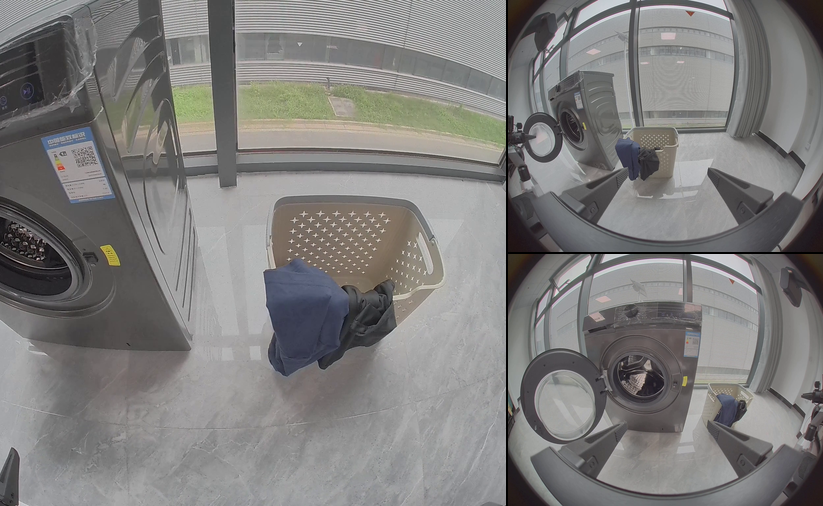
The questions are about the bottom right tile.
Compare pixel (705, 368) with the drum @ (641, 376): which one is closer to the camera? Return JSON.

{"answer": "drum @ (641, 376)"}

How distant is pixel (679, 440) from pixel (731, 378) (millimetres)? Return JSON.

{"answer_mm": 1415}

Which object, pixel (679, 440) or pixel (711, 378), has more distance to the camera? Return JSON.

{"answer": "pixel (711, 378)"}

What's the depth to pixel (731, 378) (millimetres)? Return JSON.

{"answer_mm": 1320}

What's the camera's distance to pixel (661, 457) (millimetres)? Return JSON.

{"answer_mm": 442}

Pixel (684, 363) is how far from the camera (millimetres)? Return JSON.

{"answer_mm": 376}

What's the distance between the drum @ (641, 376) and pixel (684, 363) (millimetres)? Return JSON.

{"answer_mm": 461}

Can you tell if pixel (695, 315) is more than 560 mm away from the camera? Return JSON.

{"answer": false}

